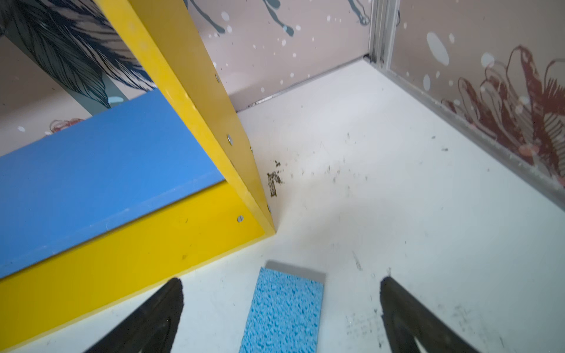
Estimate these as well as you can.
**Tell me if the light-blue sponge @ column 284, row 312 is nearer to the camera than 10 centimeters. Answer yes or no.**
No.

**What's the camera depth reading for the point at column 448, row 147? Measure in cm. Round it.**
28 centimeters.

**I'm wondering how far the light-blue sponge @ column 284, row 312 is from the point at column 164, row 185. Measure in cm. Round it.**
17 centimeters.

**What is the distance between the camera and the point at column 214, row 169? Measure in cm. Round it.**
16 centimeters.

